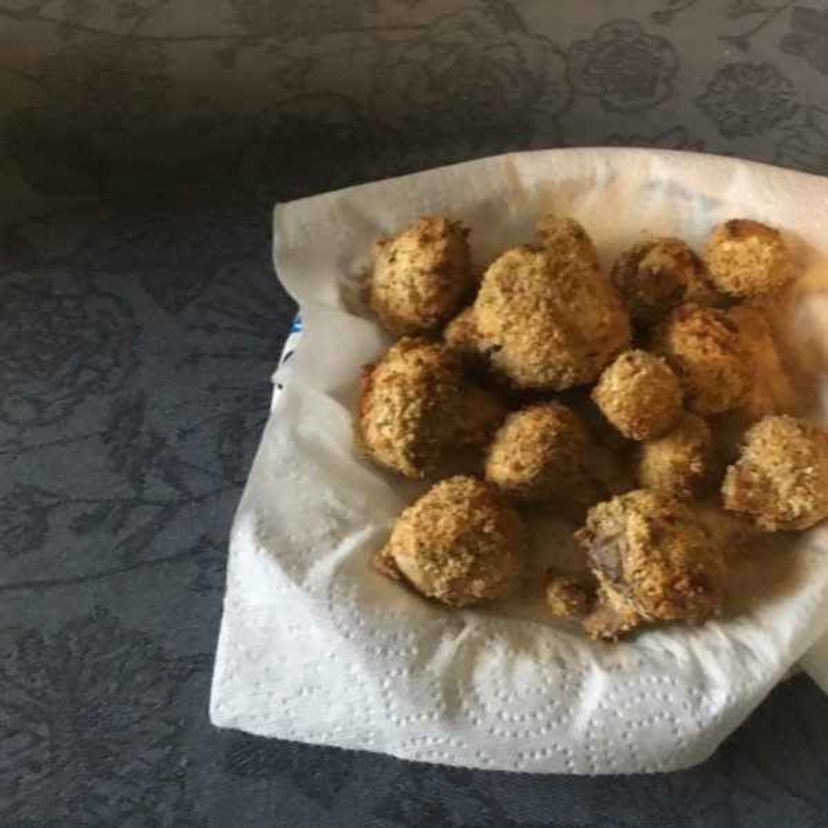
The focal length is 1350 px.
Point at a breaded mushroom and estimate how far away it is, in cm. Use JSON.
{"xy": [458, 544], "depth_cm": 36.7}
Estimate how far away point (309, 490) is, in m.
0.387
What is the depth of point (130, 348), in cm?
46.1
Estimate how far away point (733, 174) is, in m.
0.436
